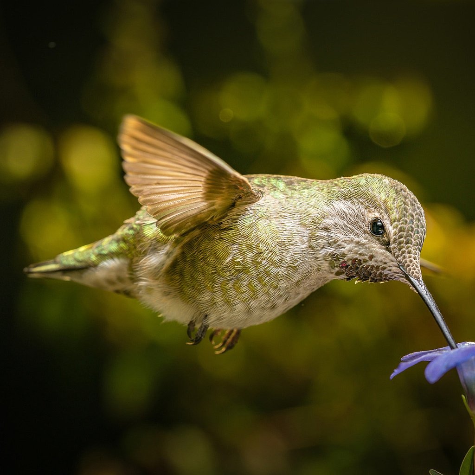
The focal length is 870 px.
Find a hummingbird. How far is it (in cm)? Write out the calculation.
Position in the image: (243, 238)
Endpoints: (31, 264), (423, 241)
Size in the image = √((423 - 31)² + (264 - 241)²) = 393 px
Real size ≈ 7.6 cm
Distance = focal length · real size / size in the image = 870 · 7.6 / 393 = 16.8 cm
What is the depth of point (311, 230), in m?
0.166
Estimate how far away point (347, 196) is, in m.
0.163
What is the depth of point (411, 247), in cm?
15.3
